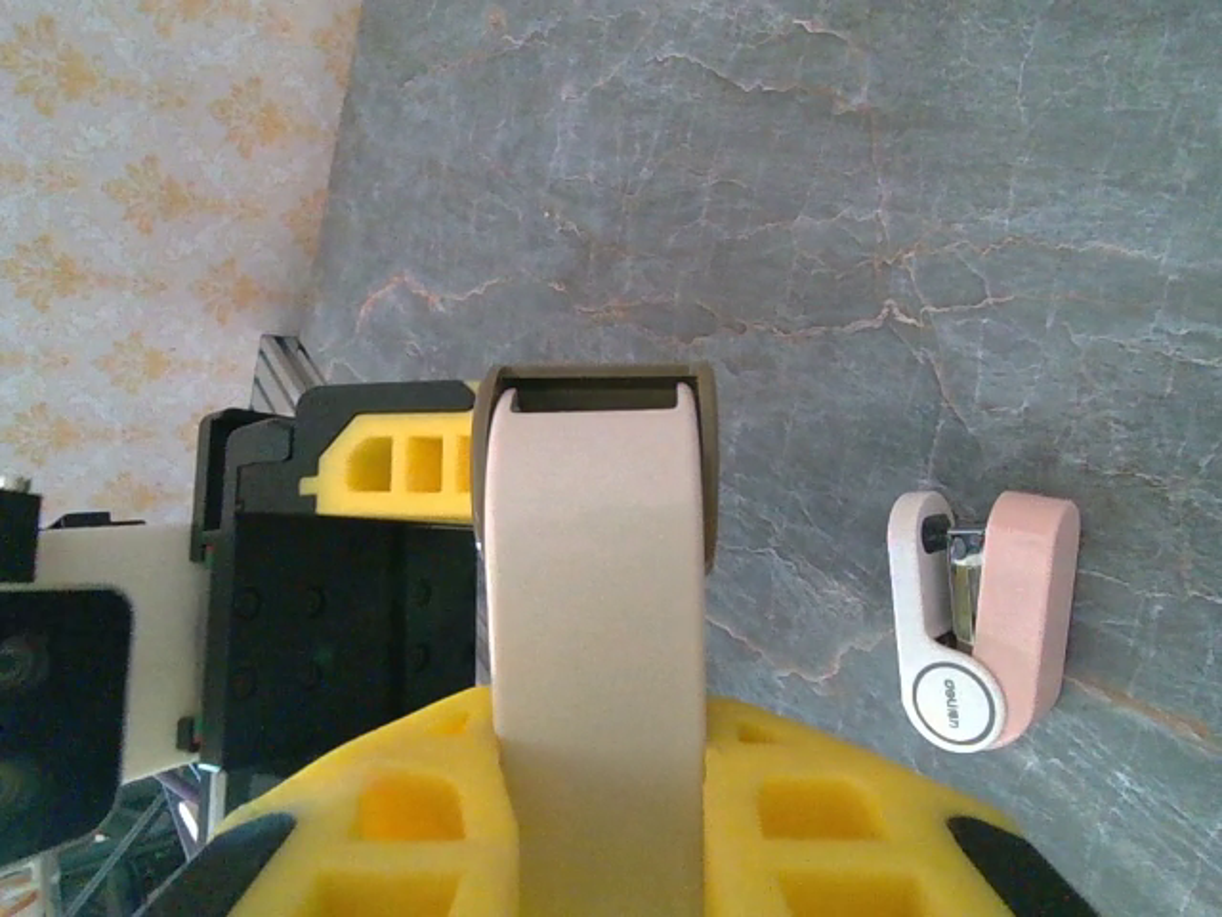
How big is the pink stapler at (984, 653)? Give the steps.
True size ≈ 5.6 cm
Endpoints: (984, 528), (984, 747)
Apparent size = 747 − 528 = 219 px
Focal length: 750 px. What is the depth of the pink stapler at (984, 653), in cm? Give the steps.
Depth = focal length × true size / apparent size = 750 × 5.6 / 219 = 19.2 cm
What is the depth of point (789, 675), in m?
0.26
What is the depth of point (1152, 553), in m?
0.18
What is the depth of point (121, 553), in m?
0.15
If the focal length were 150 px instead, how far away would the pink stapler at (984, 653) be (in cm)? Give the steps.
Depth = focal length × true size / apparent size = 150 × 5.6 / 219 = 3.8 cm
